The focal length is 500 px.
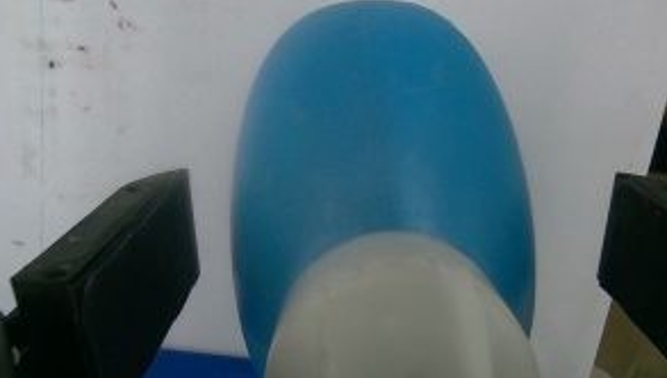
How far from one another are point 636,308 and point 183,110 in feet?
0.614

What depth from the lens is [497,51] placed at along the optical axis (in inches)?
8.31

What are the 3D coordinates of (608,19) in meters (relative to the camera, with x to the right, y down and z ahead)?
(0.120, -0.074, 0.207)

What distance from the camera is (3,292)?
0.245m

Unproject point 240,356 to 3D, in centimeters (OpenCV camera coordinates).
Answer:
(-4.6, 8.3, 25.3)

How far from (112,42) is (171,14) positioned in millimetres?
29

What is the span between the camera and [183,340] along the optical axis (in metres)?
0.251

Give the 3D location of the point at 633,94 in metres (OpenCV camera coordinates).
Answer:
(0.136, -0.043, 0.216)

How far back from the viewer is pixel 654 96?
0.216m

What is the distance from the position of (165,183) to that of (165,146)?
0.139 meters

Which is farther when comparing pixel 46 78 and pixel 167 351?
pixel 167 351

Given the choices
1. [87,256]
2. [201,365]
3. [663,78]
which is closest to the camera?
[87,256]

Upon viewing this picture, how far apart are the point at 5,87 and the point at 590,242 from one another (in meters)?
0.277

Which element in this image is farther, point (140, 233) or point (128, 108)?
point (128, 108)

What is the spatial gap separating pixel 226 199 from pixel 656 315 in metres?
0.181

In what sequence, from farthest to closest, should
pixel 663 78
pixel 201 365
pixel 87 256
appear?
pixel 201 365
pixel 663 78
pixel 87 256

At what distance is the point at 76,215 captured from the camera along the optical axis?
9.21 inches

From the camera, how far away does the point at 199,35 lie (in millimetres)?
210

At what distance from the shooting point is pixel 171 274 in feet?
0.300

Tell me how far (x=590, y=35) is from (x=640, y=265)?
0.518 ft

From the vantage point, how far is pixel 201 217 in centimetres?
23.3

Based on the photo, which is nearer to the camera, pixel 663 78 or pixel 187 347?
pixel 663 78

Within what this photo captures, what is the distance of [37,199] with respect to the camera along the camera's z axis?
0.760 ft
